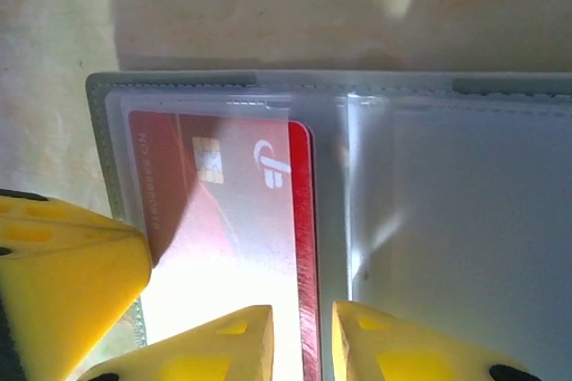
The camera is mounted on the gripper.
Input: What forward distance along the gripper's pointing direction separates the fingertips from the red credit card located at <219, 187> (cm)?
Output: 2.0 cm.
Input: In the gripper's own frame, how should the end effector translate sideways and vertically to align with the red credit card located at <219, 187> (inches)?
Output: 0.8 in to the left; 0.9 in up.
